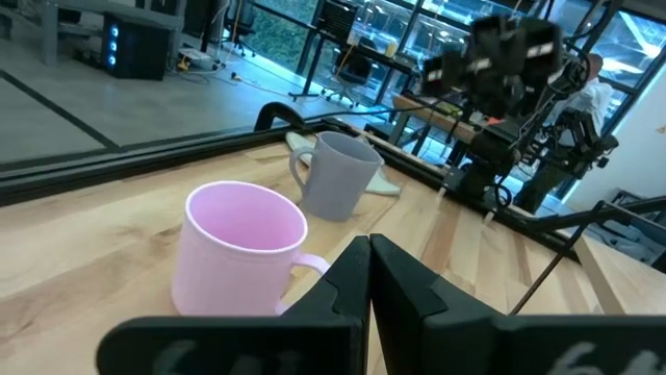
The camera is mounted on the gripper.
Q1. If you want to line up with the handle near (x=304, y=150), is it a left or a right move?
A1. Left

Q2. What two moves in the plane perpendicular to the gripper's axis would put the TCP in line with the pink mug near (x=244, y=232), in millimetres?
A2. Left: 87 mm, down: 72 mm

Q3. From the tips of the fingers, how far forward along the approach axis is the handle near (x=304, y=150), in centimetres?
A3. 32.8 cm

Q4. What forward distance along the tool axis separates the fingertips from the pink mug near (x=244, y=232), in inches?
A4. 6.0 in

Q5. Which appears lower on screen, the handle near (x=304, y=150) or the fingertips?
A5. The fingertips

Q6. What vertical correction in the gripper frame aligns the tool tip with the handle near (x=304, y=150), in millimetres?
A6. Down: 44 mm

